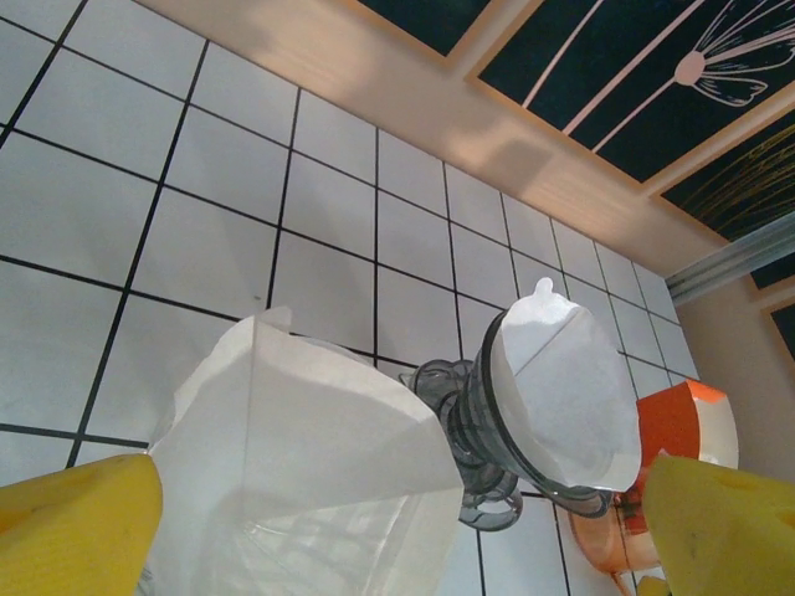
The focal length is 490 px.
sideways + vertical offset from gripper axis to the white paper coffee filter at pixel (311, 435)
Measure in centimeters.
3.4 cm to the left, 5.9 cm down.
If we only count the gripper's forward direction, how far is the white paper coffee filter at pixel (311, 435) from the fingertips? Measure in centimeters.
~7.8 cm.
